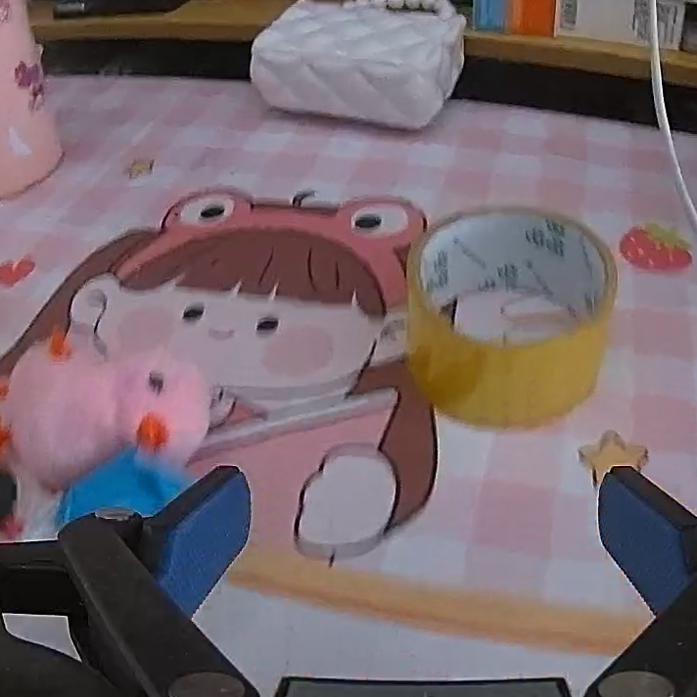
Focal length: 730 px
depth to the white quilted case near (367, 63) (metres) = 0.405
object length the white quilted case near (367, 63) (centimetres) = 12.7
